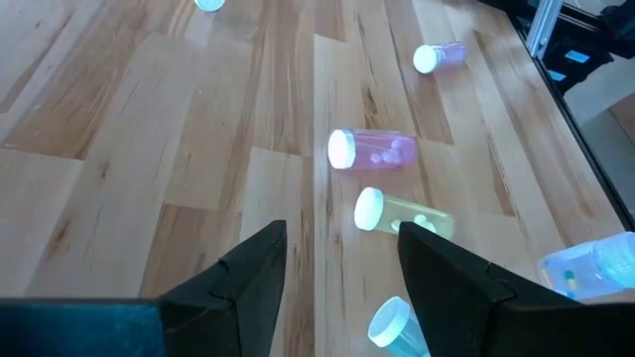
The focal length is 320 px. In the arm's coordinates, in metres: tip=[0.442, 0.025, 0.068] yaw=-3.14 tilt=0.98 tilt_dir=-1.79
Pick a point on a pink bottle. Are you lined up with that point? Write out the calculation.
Pink bottle: at (362, 149)
Spot straight below the gripper: (294, 294)
Offset right in the image ≈ 0.036 m
Offset up in the image ≈ 0.090 m
Image right, in the arm's axes = (cos(yaw), sin(yaw)) = (cos(-3.14), sin(-3.14)) = (-1.000, -0.002)
Image up, in the arm's axes = (-sin(yaw), cos(yaw)) = (0.002, -1.000)
Move = offset right × image right + offset up × image up = 0.036 × (-1.000, -0.002) + 0.090 × (0.002, -1.000) = (-0.036, -0.090) m
New position = tip + move = (0.442, 0.025) + (-0.036, -0.090) = (0.406, -0.065) m
Distance to move = √((-0.036)² + (-0.090)²) = 0.097 m
Lined up (within 0.02 m)? 0.097 ≥ 0.02, so no
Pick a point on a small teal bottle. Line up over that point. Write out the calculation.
Small teal bottle: at (587, 272)
Spot straight below the gripper: (294, 294)
Offset right in the image ≈ 0.192 m
Offset up in the image ≈ 0.022 m
Image right, in the arm's axes = (cos(yaw), sin(yaw)) = (cos(-3.14), sin(-3.14)) = (-1.000, -0.002)
Image up, in the arm's axes = (-sin(yaw), cos(yaw)) = (0.002, -1.000)
Move = offset right × image right + offset up × image up = 0.192 × (-1.000, -0.002) + 0.022 × (0.002, -1.000) = (-0.192, -0.022) m
New position = tip + move = (0.442, 0.025) + (-0.192, -0.022) = (0.250, 0.003) m
Distance to move = √((-0.192)² + (-0.022)²) = 0.193 m
Lined up before moving (within 0.02 m)? 0.193 ≥ 0.02, so no
